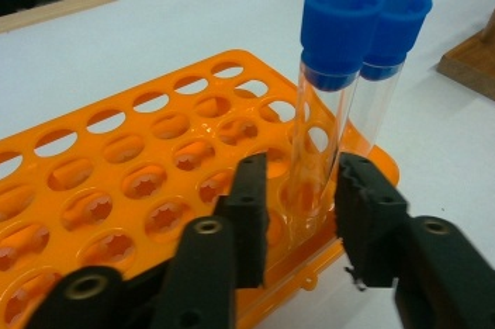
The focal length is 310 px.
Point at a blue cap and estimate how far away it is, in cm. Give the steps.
Location: (339, 20)
Opposite edges: (303, 45), (369, 45)
Apparent size = 369 − 303 = 66 px
Actual size ≈ 1.3 cm
Distance = focal length × actual size ÷ apparent size = 310 × 1.3 ÷ 66 = 6.1 cm
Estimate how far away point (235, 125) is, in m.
0.144
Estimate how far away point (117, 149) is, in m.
0.137
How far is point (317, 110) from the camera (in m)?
0.069
